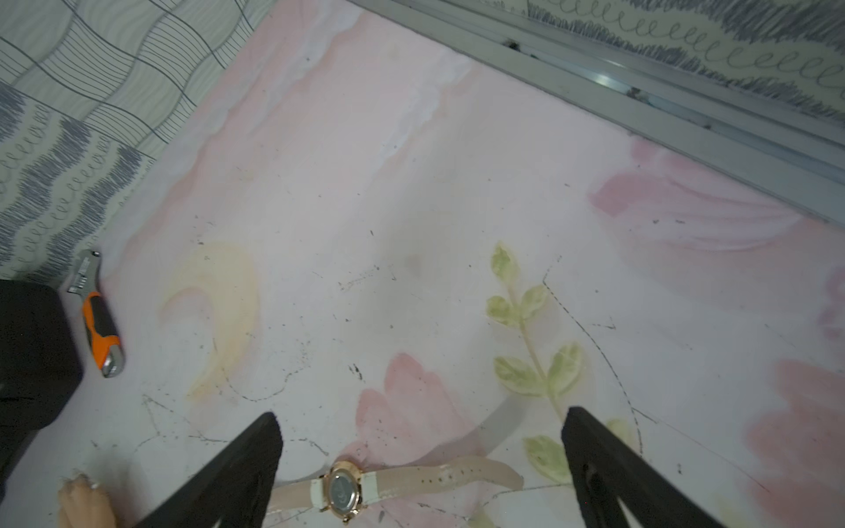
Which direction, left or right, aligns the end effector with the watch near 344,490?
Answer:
Left
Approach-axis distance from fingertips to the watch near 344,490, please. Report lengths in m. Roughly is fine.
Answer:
About 0.05 m
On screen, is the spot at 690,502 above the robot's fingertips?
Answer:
No
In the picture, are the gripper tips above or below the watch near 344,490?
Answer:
Above
